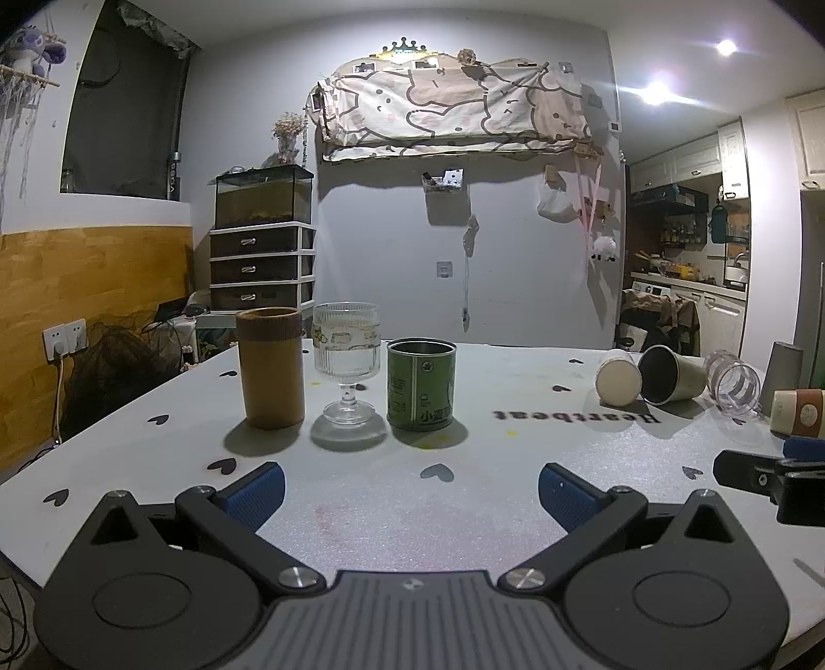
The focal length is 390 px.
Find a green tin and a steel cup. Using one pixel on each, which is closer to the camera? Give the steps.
Green tin: at (421, 383), depth ~ 38.2 cm
Steel cup: at (670, 373), depth ~ 43.7 cm
Comparison: 38.2 < 43.7
Answer: green tin
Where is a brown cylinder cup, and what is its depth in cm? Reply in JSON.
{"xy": [270, 367], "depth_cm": 37.1}
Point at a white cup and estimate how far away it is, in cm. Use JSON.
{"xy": [617, 380], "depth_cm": 45.0}
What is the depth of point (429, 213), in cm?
125.1
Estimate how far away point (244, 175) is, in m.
1.08
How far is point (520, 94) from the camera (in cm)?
105.5
